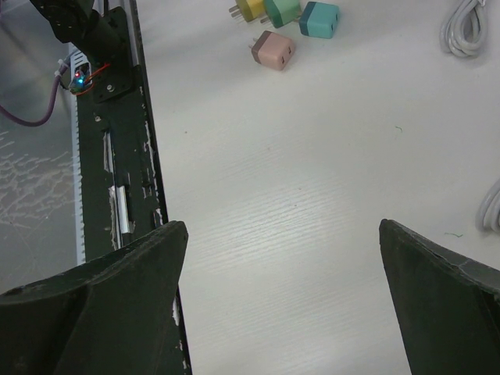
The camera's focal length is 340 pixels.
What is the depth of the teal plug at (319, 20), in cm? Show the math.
Physical span ≈ 5.1 cm
Edges: (300, 17), (337, 23)
Apparent span = √((337 - 300)² + (23 - 17)²) = 37 px
Distance = focal length × physical span / apparent span = 340 × 5.1 / 37 = 46.9 cm
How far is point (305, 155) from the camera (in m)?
0.42
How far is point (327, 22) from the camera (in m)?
0.45
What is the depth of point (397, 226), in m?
0.13
